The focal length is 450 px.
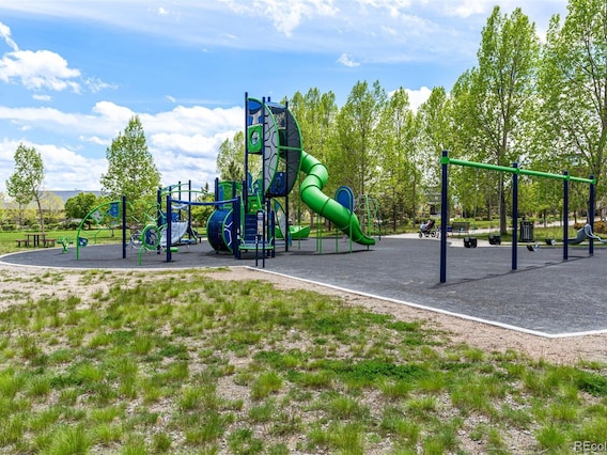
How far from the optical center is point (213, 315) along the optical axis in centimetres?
740

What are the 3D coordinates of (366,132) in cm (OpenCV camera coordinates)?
(555, -840, 3965)

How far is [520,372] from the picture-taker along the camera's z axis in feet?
15.1

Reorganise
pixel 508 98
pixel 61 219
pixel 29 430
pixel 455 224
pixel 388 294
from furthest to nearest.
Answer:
1. pixel 61 219
2. pixel 455 224
3. pixel 508 98
4. pixel 388 294
5. pixel 29 430

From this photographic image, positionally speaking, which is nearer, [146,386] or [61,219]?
[146,386]

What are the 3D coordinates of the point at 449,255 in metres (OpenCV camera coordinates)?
(6.20, 1.20, 19.01)

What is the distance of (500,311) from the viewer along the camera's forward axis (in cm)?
776

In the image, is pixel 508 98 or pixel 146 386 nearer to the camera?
pixel 146 386

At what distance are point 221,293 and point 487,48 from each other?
29.0m

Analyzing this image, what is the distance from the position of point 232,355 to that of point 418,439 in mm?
2729

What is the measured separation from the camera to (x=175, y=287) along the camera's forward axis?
394 inches

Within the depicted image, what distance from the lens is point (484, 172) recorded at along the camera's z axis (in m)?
36.2

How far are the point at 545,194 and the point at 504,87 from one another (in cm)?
783

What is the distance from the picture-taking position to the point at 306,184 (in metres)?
21.1

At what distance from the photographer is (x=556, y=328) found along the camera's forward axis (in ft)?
21.3

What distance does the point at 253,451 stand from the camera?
124 inches

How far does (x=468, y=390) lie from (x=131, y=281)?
9.24 meters

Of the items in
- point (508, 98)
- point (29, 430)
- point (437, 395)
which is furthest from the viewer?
point (508, 98)

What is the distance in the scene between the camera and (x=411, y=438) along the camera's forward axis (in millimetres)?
3307

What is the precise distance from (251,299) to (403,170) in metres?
37.7

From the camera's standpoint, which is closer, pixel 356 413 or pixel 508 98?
pixel 356 413

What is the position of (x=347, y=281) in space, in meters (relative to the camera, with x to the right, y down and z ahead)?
(1.13, 1.37, 11.34)

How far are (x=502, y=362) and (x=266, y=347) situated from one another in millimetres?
2787
